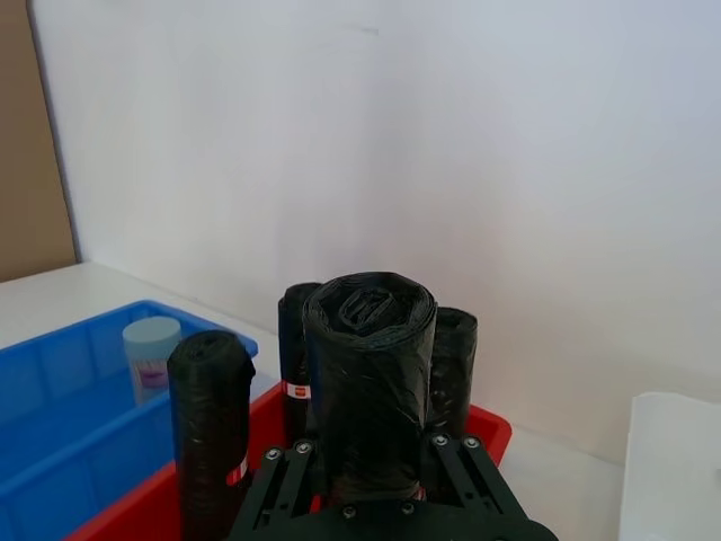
* **pixel 685,142 distance from viewpoint:** 296 mm
* **pixel 388,477 distance from viewpoint:** 132 mm
* **pixel 647,238 distance from viewpoint:** 324 mm
